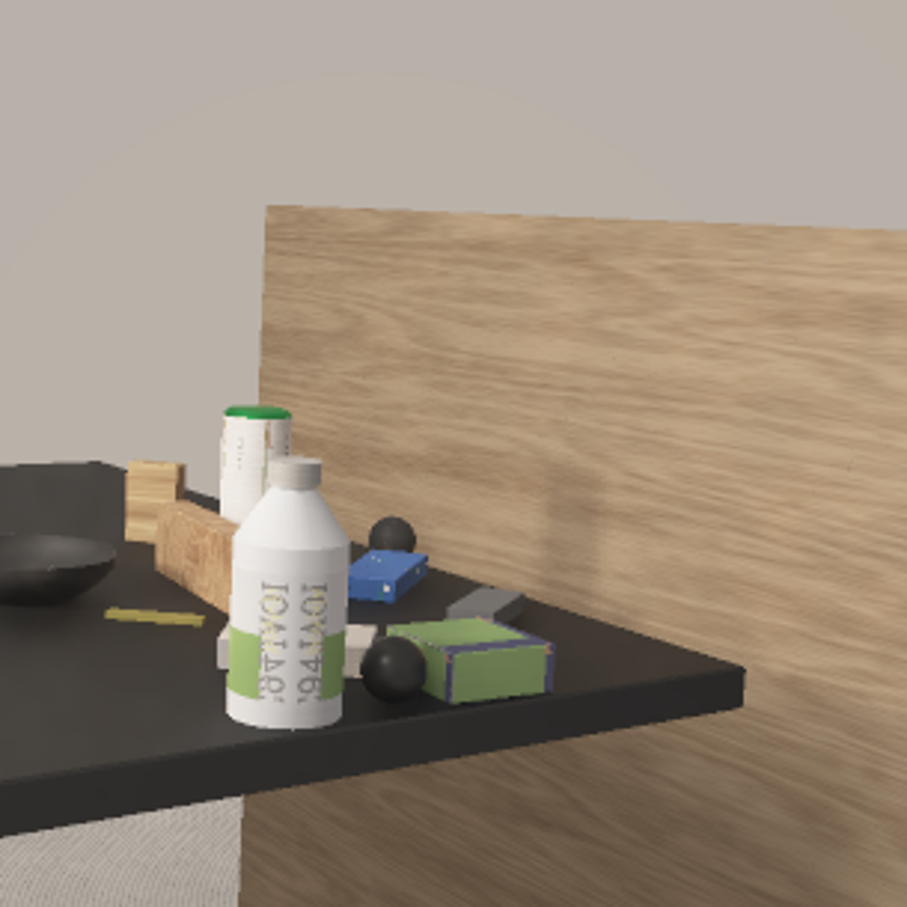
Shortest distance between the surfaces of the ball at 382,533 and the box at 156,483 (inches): 6.6 in
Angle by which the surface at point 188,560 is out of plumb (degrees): 0 degrees
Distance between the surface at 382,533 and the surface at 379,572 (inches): 4.2 in
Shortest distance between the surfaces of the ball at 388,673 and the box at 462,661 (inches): 0.4 in
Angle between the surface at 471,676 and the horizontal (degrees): 90 degrees
